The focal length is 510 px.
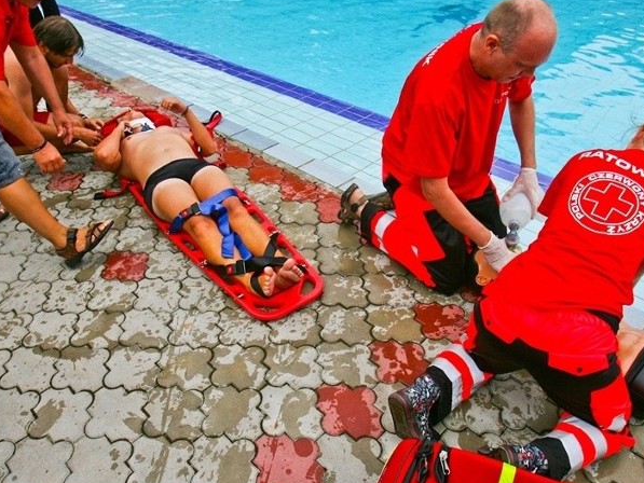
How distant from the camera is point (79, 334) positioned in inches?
110

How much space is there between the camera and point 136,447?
7.41 ft

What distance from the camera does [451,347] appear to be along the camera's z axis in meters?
2.51

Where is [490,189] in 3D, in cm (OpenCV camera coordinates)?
(105, -33, 319)

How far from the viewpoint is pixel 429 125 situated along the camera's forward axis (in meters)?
2.46

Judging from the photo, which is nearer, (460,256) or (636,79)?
(460,256)

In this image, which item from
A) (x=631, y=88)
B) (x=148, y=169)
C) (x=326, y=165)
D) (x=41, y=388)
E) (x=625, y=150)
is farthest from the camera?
(x=631, y=88)

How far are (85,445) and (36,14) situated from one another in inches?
190

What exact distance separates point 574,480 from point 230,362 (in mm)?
1621

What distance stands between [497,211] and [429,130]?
38.7 inches

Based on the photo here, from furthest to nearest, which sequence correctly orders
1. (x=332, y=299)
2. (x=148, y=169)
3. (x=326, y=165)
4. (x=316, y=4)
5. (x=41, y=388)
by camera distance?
(x=316, y=4) → (x=326, y=165) → (x=148, y=169) → (x=332, y=299) → (x=41, y=388)

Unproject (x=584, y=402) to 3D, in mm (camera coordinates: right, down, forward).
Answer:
(1027, 631, 2028)

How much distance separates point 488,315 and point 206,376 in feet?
4.53

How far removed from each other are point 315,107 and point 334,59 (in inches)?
118

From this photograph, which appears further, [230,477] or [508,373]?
[508,373]

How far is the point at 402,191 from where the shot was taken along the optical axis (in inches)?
122

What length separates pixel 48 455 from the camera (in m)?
2.23

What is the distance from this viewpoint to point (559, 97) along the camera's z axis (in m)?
6.68

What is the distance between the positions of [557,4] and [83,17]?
881 centimetres

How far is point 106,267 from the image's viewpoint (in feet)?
10.7

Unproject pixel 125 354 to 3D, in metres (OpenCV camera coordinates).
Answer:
(-1.03, 0.59, 2.68)

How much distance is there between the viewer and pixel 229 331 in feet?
9.17

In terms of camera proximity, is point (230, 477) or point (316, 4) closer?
point (230, 477)
